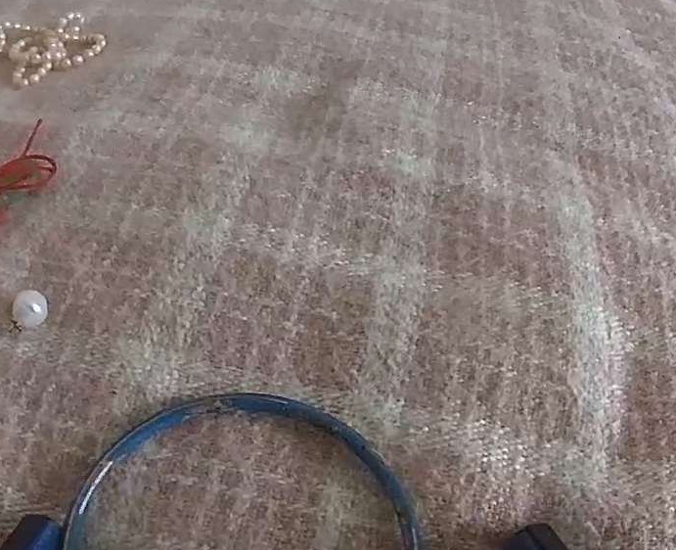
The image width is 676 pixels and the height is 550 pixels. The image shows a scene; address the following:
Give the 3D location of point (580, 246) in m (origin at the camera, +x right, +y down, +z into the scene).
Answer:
(0.068, -0.009, 0.159)

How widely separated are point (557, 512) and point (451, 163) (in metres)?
0.10

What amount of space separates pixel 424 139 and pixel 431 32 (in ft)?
0.26

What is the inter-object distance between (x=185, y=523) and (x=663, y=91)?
246mm

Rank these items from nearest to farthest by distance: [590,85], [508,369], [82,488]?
1. [82,488]
2. [508,369]
3. [590,85]

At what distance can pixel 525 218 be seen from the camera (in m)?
0.16

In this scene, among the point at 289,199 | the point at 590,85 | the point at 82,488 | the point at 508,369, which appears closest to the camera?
the point at 82,488

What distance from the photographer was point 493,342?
0.446ft

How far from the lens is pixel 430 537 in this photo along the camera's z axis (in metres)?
0.11

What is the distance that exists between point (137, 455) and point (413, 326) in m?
0.07

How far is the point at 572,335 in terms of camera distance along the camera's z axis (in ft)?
0.46

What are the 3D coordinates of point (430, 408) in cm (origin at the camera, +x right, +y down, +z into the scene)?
(2.0, 2.8, 12.4)

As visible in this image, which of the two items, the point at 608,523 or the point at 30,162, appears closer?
the point at 608,523

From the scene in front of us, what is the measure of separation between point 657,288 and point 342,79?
122 millimetres

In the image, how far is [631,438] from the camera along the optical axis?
0.404 feet

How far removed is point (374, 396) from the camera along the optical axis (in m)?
0.12

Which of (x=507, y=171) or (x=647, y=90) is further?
(x=647, y=90)

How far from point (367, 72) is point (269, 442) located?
0.14 m

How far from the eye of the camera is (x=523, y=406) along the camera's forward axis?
126 mm

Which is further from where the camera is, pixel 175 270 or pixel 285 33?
pixel 285 33

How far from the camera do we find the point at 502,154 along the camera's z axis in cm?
18.1

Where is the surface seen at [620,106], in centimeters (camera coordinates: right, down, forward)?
(11.1, -6.9, 21.2)

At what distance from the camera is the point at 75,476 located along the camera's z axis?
108mm
